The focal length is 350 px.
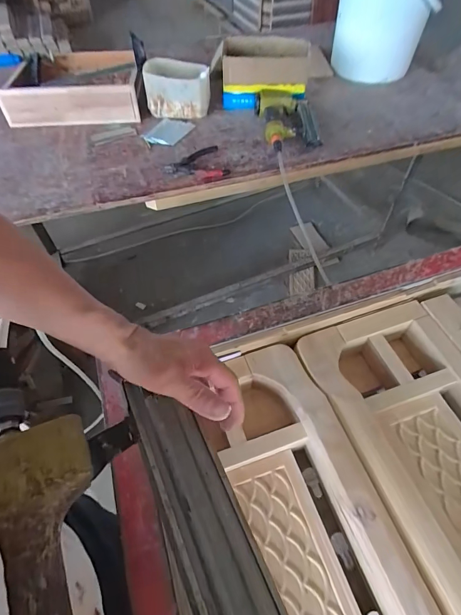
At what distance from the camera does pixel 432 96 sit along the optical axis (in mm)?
1105

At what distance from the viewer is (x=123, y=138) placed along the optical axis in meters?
0.999

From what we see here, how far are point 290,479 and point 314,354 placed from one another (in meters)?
0.187

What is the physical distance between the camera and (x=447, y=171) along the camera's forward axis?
205.9 cm

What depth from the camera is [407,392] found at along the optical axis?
20.53 inches

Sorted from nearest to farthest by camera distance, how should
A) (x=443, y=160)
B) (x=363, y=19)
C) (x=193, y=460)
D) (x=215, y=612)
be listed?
(x=215, y=612)
(x=193, y=460)
(x=363, y=19)
(x=443, y=160)

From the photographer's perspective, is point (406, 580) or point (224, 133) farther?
point (224, 133)

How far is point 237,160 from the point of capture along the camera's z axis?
3.043ft

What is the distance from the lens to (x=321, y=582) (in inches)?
16.17

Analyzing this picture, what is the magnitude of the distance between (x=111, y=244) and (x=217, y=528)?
1.756 meters

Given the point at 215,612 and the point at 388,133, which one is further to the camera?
the point at 388,133

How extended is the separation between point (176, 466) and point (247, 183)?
75.9cm

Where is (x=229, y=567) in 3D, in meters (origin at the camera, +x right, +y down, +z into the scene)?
(-0.001, 0.198, 0.267)

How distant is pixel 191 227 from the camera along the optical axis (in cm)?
195.9

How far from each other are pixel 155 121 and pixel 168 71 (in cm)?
16.5

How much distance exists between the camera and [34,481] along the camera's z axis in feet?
0.832

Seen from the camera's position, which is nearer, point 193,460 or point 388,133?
point 193,460

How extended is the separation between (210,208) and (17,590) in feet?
6.013

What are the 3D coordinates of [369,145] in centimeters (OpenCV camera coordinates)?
(37.4, -43.4, 94.4)

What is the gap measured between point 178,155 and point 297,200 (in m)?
1.347

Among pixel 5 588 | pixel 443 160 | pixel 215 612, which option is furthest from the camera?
pixel 443 160

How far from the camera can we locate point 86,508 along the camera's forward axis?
510mm

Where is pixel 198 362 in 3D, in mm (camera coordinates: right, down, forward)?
(-31, 53, 336)
